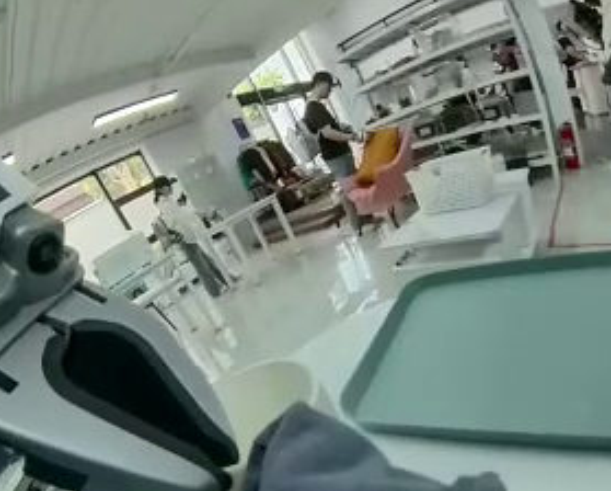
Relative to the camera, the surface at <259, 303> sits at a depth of two hundred ninety-two centimetres.
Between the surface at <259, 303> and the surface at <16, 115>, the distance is three hundred nine centimetres.
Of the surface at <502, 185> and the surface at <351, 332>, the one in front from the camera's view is the surface at <351, 332>.
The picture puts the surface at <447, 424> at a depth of nineteen centimetres.
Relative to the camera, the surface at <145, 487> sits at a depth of eight centimetres.
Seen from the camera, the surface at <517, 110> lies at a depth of two hundred eighty-seven centimetres.
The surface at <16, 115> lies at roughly two hundred seventy-two centimetres from the camera.
